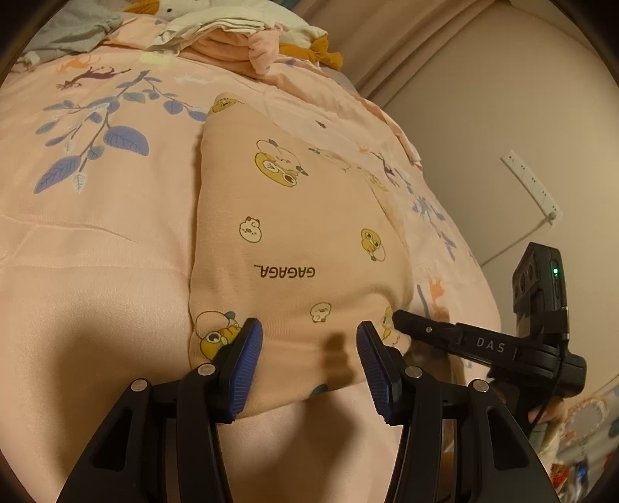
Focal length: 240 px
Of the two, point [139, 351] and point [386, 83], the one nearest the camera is point [139, 351].
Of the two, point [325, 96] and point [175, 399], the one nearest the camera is point [175, 399].
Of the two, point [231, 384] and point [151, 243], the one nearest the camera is point [231, 384].
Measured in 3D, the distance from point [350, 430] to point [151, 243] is 5.7 in.
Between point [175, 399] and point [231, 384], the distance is 0.9 in.
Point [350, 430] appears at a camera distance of 4.2 in.
